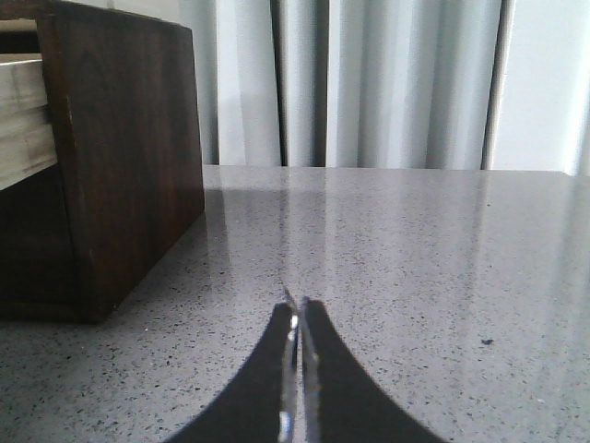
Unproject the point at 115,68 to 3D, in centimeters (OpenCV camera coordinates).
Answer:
(-12.8, -10.0, 31.8)

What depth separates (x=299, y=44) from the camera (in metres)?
0.70

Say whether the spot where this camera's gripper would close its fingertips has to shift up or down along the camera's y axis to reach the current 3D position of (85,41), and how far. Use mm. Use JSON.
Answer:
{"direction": "up", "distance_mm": 136}

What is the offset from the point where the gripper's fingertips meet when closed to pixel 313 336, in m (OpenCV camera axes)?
(0.002, -0.006, -0.024)

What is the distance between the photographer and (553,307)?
32.7 centimetres

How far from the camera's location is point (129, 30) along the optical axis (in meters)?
0.34

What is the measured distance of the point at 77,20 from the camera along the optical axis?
0.893 feet

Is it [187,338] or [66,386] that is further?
[187,338]

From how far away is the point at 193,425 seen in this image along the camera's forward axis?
66 mm

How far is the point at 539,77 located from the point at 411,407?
1.961 ft

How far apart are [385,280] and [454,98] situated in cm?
44.3

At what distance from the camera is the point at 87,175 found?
11.25 inches

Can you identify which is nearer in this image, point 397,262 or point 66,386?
point 66,386

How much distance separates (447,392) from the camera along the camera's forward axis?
24.8 centimetres

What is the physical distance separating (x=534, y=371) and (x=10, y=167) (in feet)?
1.02

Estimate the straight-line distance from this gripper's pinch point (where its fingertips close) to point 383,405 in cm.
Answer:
4.8

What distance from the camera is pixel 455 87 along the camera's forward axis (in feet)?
2.30

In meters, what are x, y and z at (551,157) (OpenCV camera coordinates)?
(0.390, -0.084, 0.701)

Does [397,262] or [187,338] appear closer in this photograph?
[187,338]

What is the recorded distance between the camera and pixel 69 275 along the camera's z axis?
0.30m

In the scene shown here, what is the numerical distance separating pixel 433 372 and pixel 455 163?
530 mm

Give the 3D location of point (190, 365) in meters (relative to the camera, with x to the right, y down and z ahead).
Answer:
(-0.064, 0.092, 0.270)

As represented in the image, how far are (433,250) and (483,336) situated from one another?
13.9 centimetres

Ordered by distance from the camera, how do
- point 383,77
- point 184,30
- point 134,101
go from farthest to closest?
point 383,77
point 184,30
point 134,101

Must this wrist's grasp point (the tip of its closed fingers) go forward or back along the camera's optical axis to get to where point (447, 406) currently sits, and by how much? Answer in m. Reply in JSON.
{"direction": "forward", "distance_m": 0.121}

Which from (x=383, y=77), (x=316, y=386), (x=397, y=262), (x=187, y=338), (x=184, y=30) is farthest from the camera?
(x=383, y=77)

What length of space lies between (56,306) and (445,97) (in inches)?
24.40
